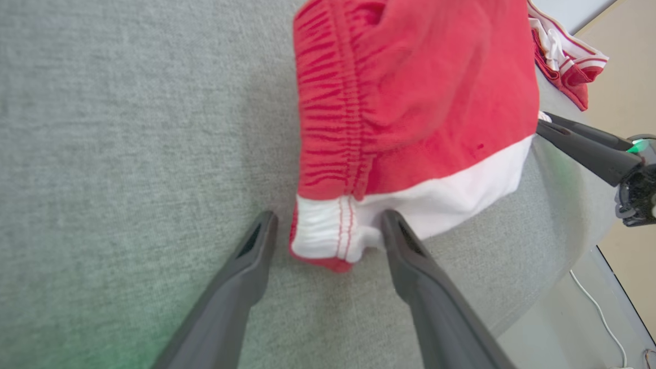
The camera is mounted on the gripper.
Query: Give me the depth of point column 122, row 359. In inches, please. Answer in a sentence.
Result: In camera coordinates, point column 122, row 359 has a depth of 2.6 inches.
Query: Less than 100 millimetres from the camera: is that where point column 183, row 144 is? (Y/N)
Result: Y
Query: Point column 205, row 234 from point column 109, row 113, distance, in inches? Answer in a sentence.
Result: From point column 205, row 234 to point column 109, row 113 it is 1.8 inches.
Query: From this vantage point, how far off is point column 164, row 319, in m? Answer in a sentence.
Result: Measured from the camera, point column 164, row 319 is 0.071 metres away.
